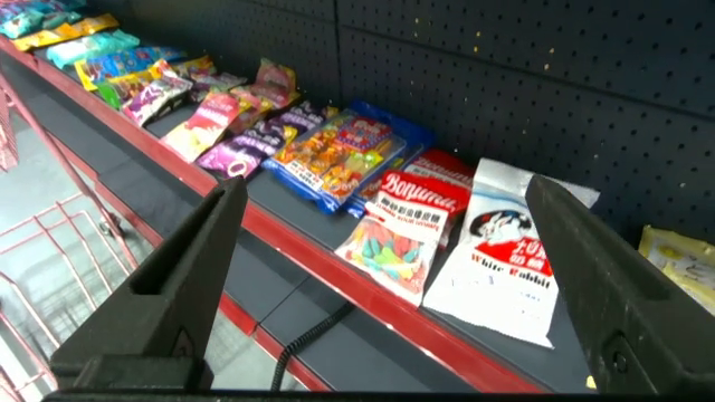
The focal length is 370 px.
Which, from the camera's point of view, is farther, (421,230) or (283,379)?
(283,379)

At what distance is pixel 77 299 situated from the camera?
3.390 feet

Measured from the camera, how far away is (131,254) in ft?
3.614

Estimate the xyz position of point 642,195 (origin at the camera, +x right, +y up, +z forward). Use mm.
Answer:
(379, 10, 494)

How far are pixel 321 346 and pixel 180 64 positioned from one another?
30.99 inches

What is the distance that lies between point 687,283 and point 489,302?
227mm

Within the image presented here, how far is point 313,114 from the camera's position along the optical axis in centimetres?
70.7

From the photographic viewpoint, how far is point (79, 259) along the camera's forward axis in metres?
1.116

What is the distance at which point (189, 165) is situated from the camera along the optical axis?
0.637 meters

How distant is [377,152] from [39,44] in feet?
3.642

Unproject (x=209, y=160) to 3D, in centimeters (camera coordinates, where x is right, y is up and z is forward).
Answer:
(-25.4, 7.3, 62.4)

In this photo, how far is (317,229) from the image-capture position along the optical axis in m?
0.519

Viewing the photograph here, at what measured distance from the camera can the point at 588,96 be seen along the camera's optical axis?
464 mm

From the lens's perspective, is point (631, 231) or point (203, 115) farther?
point (203, 115)

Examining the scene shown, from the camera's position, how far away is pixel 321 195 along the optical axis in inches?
20.77

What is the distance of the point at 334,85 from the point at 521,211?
0.440m

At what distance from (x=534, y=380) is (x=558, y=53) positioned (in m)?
0.381

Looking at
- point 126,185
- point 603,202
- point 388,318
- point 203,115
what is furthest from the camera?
point 126,185

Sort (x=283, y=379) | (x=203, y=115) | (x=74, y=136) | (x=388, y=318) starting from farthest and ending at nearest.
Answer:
(x=74, y=136) > (x=283, y=379) > (x=203, y=115) > (x=388, y=318)

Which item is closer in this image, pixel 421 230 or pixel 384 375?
pixel 421 230

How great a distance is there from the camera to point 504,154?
0.584 metres

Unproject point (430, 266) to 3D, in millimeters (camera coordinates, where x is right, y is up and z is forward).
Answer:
(87, -77, 450)

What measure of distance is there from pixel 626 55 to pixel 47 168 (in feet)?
5.943
